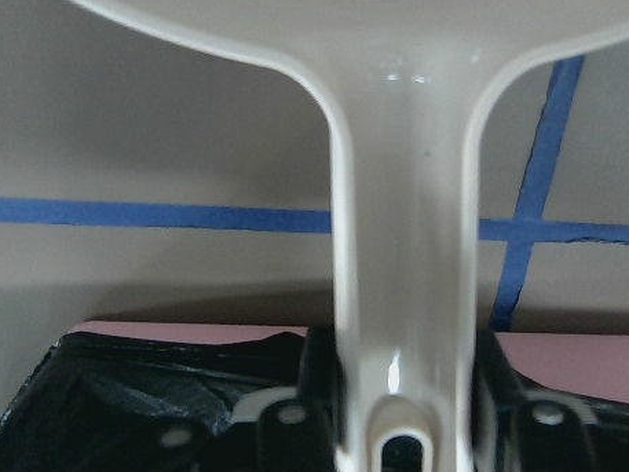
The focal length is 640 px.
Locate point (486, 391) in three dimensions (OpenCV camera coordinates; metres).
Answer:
(0.034, 0.031, 0.124)

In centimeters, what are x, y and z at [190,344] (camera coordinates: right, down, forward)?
(-4.4, 3.8, 22.9)

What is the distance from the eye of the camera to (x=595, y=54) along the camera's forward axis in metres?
0.20

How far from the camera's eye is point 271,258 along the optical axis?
23.5 cm

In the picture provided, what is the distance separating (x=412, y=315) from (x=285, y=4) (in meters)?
0.08

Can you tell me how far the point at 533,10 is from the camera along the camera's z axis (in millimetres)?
139

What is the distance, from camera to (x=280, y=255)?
23.4 centimetres

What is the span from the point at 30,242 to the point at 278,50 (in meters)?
0.14

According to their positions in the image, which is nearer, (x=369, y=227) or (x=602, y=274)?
(x=369, y=227)

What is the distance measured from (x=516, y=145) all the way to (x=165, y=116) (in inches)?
4.69

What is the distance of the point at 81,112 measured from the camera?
0.689 feet

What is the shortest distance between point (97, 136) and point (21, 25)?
39mm

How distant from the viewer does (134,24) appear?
4.93 inches

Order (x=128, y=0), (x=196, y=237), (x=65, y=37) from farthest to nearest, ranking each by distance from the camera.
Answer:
(x=196, y=237), (x=65, y=37), (x=128, y=0)

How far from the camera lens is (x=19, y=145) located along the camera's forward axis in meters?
0.21

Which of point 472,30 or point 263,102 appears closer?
point 472,30

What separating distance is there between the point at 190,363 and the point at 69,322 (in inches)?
2.36

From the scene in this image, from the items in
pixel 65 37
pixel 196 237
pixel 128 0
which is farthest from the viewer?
pixel 196 237

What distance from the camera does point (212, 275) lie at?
0.24 m

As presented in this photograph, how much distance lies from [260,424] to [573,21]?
0.10 m

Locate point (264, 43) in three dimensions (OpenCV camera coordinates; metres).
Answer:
(-0.010, -0.040, 0.132)

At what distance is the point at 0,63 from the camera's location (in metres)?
0.20

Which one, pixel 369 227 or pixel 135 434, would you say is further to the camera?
pixel 369 227
